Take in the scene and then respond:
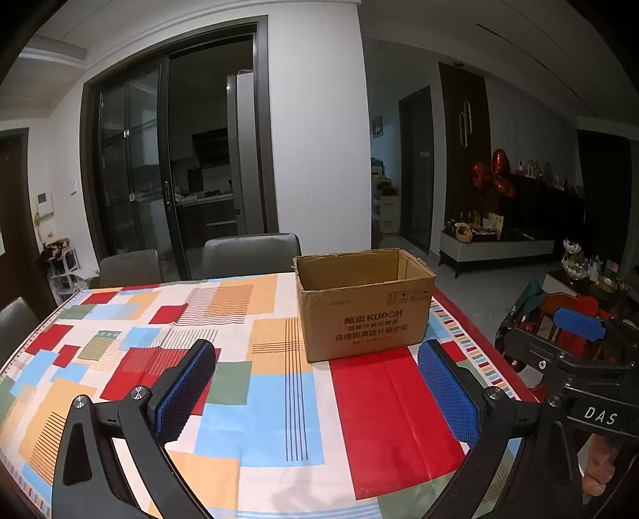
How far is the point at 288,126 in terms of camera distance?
4.176 feet

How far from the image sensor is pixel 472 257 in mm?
2171

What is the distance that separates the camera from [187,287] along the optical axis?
0.74m

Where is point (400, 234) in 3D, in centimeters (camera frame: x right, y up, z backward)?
(133.0, 59.4, -372.1)

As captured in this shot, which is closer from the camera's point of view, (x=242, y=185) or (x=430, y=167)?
(x=242, y=185)

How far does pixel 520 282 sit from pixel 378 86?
340.6 cm

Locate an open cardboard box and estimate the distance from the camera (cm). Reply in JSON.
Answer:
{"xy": [366, 319], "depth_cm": 40.2}

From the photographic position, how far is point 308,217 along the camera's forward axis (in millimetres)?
1518

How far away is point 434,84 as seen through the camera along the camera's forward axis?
1.92 m

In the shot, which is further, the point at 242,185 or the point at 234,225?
the point at 234,225

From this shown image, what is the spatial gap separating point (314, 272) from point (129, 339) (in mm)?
510

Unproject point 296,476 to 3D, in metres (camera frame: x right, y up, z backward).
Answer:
(-0.025, -0.261, -0.232)

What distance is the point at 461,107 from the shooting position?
6.089ft

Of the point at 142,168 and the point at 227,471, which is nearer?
the point at 227,471

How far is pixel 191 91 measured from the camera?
8.431 feet

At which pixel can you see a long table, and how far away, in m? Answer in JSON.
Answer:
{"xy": [120, 319], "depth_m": 0.559}

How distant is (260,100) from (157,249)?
129.1 cm

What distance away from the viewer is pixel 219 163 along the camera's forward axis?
337.5 cm

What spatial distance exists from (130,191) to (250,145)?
98.5 centimetres
